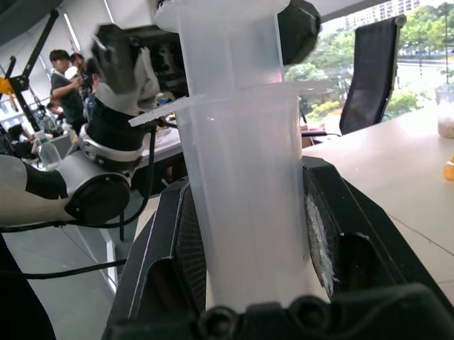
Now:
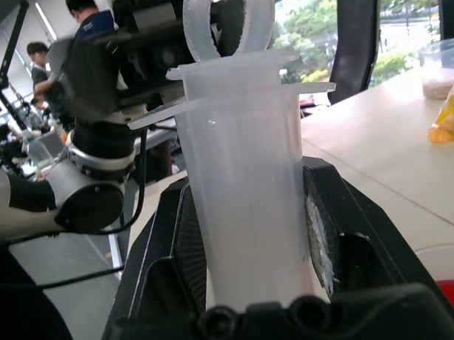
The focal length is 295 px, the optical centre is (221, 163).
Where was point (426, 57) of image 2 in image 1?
[442, 96]
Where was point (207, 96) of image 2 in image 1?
moved
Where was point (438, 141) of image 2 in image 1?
[453, 179]
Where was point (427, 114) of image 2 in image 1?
[442, 152]
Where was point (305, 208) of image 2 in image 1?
on the gripper
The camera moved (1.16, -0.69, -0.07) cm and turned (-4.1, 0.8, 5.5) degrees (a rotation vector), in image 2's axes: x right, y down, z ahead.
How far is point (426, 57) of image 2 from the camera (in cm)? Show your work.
Match in image 1: (442, 96)
Lens distortion: small
Without the rotation = (442, 96) rotated by (4.1, -0.8, -5.5) degrees = (432, 53)
Disparity in x = 432 - 426 = 6 px, too small to triangulate
Depth by eye ~ 55.3 cm
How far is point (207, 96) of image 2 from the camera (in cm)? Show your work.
Match in image 1: it moved, so can't triangulate
Depth by eye ~ 7.2 cm
